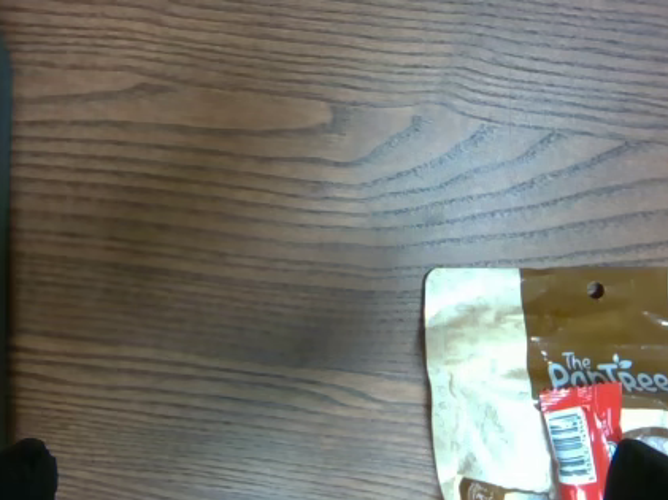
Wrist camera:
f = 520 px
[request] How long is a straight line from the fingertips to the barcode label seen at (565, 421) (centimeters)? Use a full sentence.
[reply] Distance from the claw tips to the barcode label seen at (565, 421) is estimated at 16.7 cm.
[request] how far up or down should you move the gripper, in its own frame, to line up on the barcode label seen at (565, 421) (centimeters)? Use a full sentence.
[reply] The gripper's vertical error to the barcode label seen at (565, 421), expressed in its own frame, is 7.7 cm down.
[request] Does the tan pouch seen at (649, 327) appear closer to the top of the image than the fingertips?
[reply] Yes.
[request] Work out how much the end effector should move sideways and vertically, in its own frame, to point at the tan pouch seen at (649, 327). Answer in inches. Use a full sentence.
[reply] The sideways and vertical offset from the gripper's axis to the tan pouch seen at (649, 327) is 6.0 in to the right and 1.9 in down.
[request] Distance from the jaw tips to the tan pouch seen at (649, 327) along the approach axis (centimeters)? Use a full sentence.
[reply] For the fingertips to be even with the tan pouch seen at (649, 327), the arm must advance 13.4 cm.
